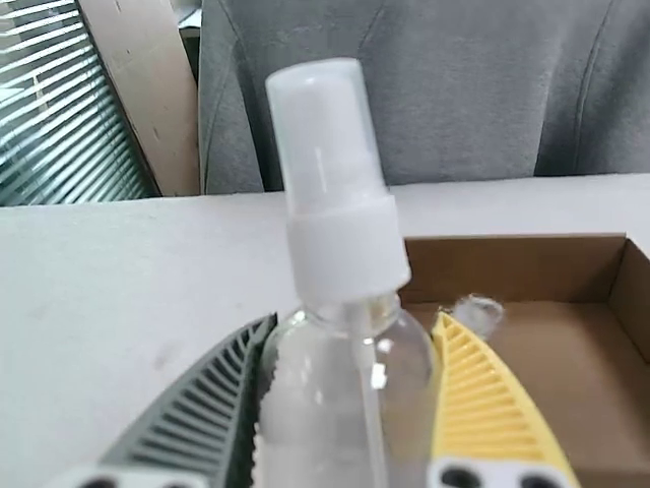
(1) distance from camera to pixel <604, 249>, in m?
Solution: ~0.271 m
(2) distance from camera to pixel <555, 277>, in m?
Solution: ~0.285 m
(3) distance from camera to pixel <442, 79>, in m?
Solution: ~0.416 m
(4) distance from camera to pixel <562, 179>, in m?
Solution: ~0.443 m
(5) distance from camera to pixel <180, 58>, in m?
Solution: ~1.210 m
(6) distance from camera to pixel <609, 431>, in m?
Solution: ~0.223 m
